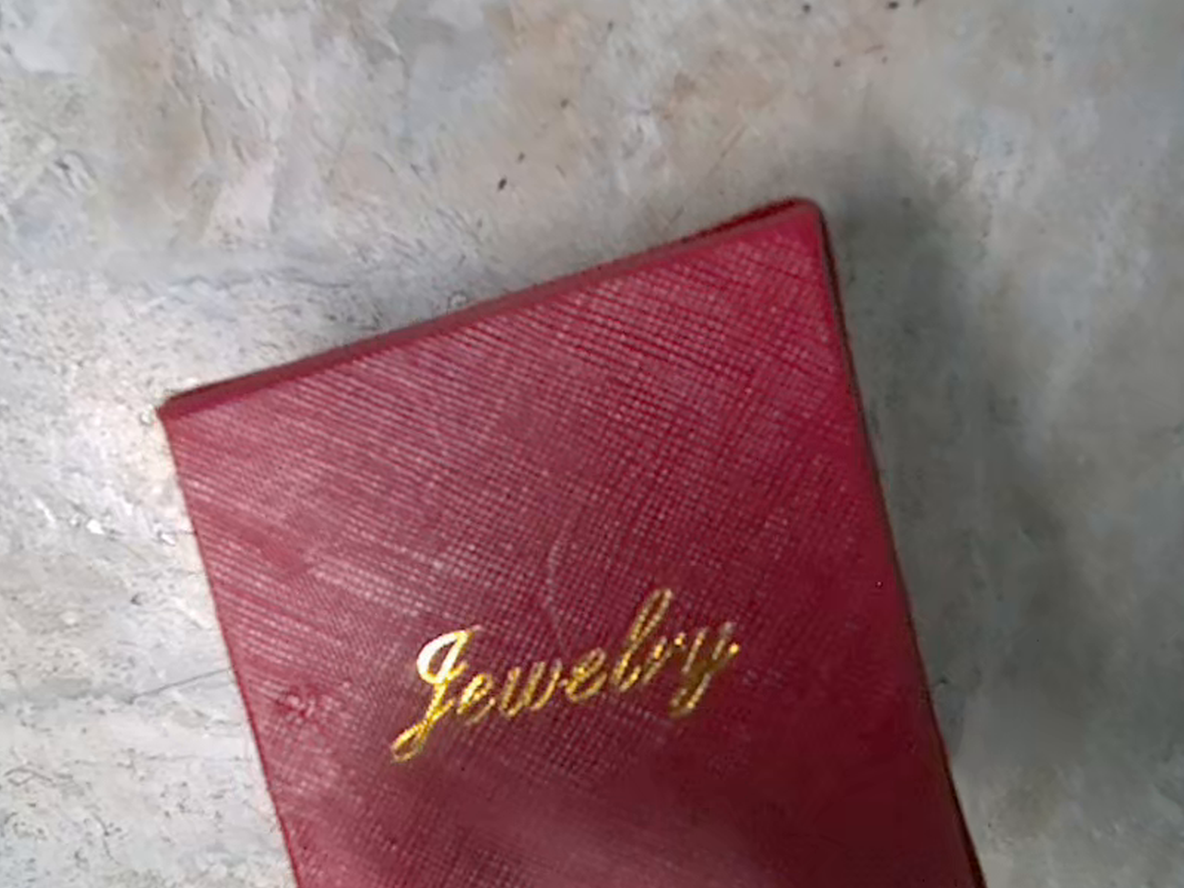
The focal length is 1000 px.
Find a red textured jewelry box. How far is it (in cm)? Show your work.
Position in the image: (536, 514)
Edge pixels: (265, 770), (902, 588)
Span in the image = sqrt((902 - 265)**2 + (770 - 588)**2) = 662 px
Real span ~ 8.2 cm
Depth = focal length * real span / span in the image = 1000 * 8.2 / 662 = 12.4 cm
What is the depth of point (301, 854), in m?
0.130
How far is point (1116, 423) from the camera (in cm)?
14.0
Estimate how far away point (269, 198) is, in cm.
15.4
